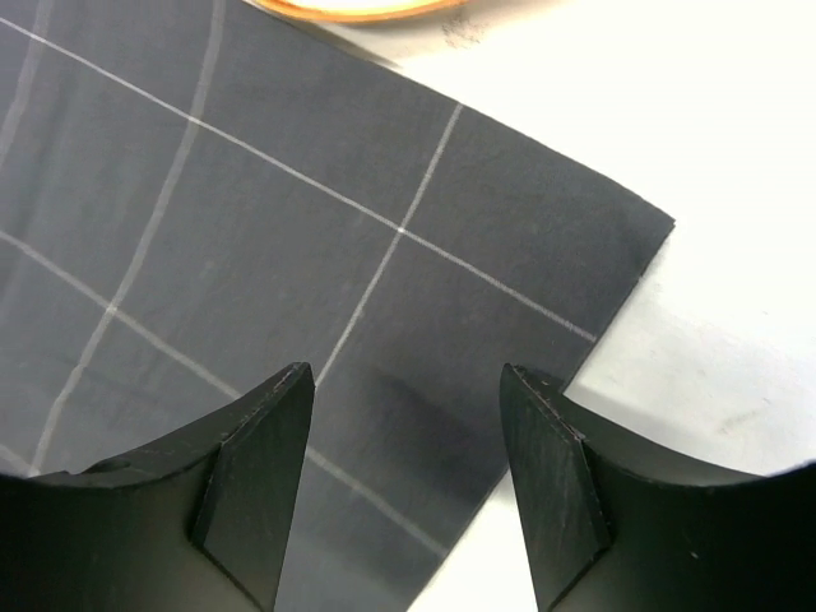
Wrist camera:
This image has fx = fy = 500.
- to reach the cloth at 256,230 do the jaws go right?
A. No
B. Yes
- A
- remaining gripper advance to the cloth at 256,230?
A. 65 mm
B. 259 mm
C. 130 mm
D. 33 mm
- A
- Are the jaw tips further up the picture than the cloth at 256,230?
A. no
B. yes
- A
